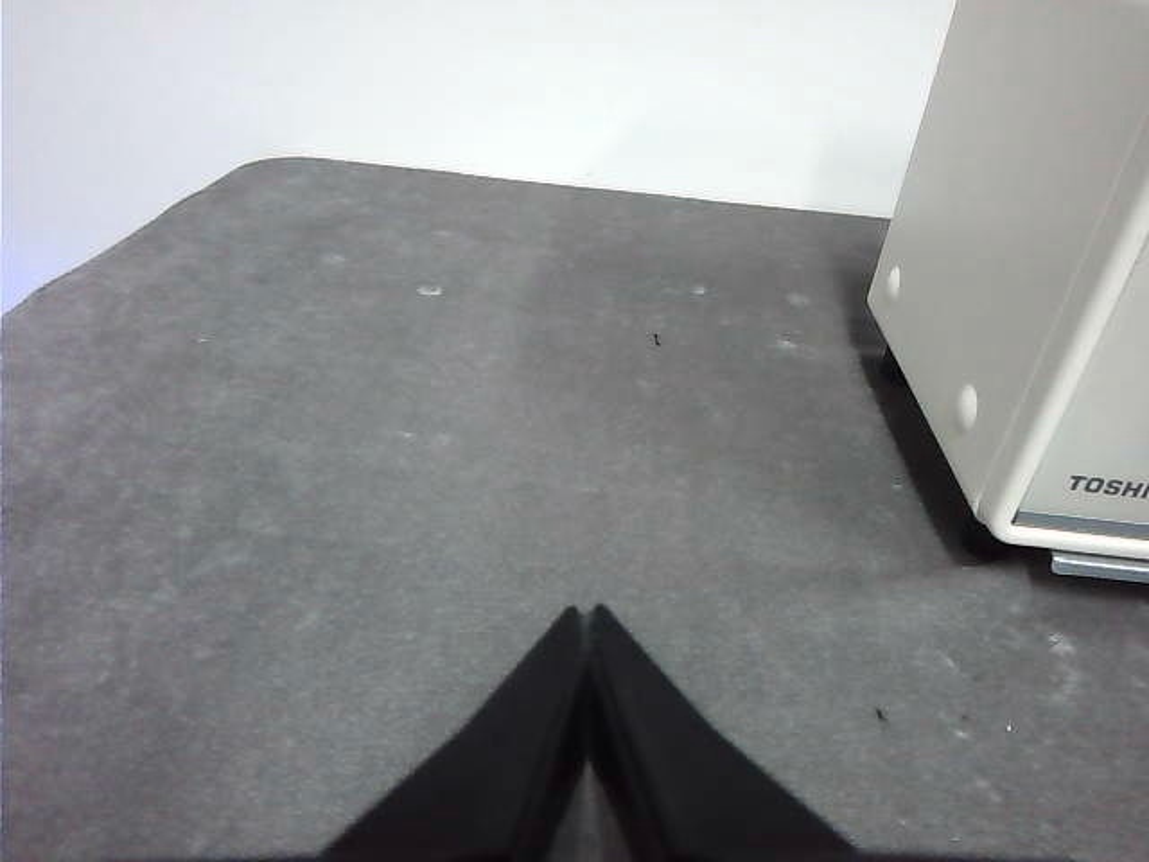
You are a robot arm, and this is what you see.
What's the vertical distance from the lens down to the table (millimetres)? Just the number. 211
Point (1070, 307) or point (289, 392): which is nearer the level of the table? point (289, 392)
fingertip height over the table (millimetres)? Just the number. 119
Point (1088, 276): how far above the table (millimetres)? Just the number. 127
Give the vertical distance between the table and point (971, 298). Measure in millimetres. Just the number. 88
